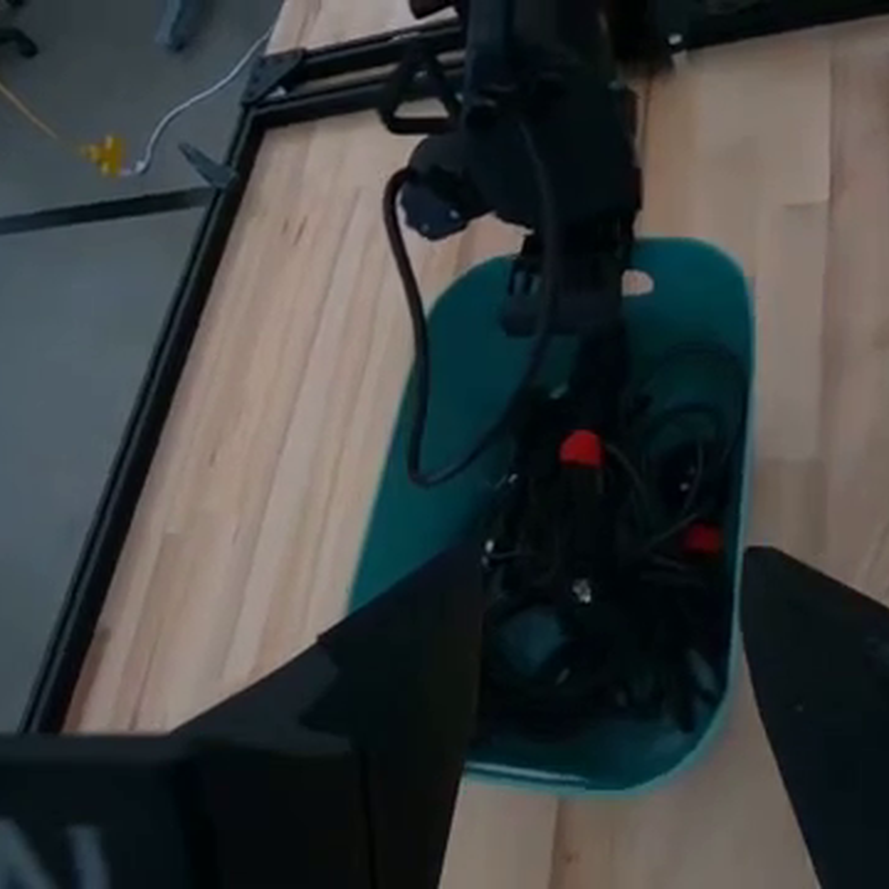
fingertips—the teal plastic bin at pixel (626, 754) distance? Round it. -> roughly 30 centimetres
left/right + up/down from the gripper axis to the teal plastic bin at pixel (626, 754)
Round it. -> right 2 centimetres and down 21 centimetres
